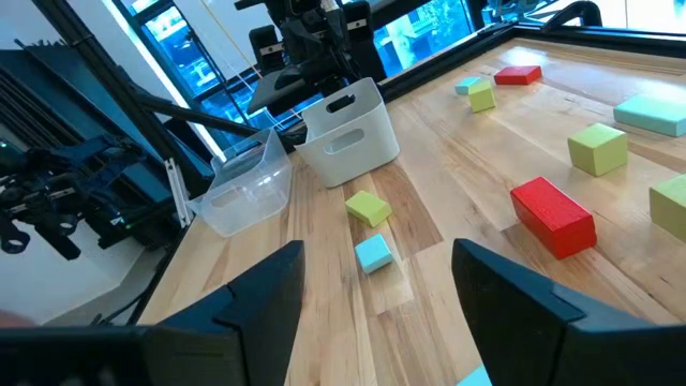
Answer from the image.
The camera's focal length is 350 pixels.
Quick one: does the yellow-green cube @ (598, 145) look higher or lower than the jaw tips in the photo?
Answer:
higher
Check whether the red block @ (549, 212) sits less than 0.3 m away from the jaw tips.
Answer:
yes
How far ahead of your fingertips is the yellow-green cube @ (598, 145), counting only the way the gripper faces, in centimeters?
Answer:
roughly 18.9 cm
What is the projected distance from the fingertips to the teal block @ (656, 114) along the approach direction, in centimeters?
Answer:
roughly 22.2 cm
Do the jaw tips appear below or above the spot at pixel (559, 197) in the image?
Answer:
below
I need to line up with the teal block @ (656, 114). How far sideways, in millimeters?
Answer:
right: 266 mm
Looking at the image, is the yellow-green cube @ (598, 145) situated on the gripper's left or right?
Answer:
right
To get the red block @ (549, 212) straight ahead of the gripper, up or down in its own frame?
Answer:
down
